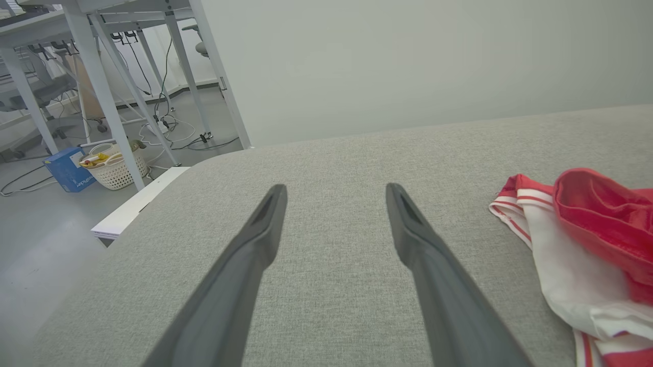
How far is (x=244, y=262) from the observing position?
0.227 ft

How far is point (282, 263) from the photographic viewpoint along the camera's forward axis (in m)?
0.239

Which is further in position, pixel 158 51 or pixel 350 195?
pixel 158 51

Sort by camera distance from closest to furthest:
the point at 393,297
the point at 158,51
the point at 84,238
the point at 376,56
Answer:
the point at 393,297 < the point at 376,56 < the point at 84,238 < the point at 158,51

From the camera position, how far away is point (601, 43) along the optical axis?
529 millimetres

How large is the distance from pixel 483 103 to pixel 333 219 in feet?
1.911

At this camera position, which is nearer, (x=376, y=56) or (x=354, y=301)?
(x=354, y=301)

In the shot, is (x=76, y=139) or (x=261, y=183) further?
(x=76, y=139)

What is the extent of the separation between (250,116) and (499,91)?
663 mm

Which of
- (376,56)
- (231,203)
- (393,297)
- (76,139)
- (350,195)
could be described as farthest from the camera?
(76,139)

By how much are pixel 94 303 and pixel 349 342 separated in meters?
0.264

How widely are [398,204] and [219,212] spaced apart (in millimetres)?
288

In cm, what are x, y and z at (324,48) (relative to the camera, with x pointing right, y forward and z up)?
(-0.6, 59.9, 30.3)

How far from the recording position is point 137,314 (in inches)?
8.73

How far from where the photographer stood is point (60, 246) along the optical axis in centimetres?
98.4

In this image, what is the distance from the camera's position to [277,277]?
0.752 ft

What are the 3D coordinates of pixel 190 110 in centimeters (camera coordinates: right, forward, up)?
(-123.4, 223.1, 57.1)

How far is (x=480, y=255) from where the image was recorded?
211mm

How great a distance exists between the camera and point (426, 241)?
0.074 metres

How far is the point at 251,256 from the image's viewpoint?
0.072m

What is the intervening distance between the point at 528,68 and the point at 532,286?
0.610 meters

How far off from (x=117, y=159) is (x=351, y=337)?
143.6 centimetres

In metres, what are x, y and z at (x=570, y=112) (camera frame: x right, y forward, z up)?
(0.426, 0.418, 0.106)
